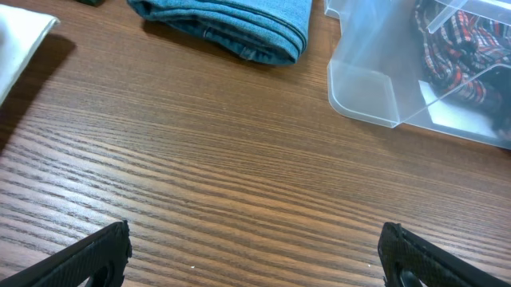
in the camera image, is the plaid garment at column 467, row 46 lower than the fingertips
No.
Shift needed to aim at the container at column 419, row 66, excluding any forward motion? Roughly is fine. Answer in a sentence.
To point right at the container at column 419, row 66, I need to shift 13 centimetres to the right and 4 centimetres up.
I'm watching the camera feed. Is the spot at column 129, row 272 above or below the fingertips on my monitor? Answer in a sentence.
The spot at column 129, row 272 appears below the fingertips in the photo.
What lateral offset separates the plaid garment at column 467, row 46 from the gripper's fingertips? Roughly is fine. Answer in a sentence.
Measured sideways from the fingers, the position of the plaid garment at column 467, row 46 is 14 centimetres to the right.
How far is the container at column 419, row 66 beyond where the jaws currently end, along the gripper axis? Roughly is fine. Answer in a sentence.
The container at column 419, row 66 lies ahead of the gripper tips, along the gripper axis, by 13 centimetres.
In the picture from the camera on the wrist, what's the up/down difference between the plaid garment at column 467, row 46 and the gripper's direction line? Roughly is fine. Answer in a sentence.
The end-effector-frame vertical offset from the gripper line to the plaid garment at column 467, row 46 comes out to 6 centimetres up.
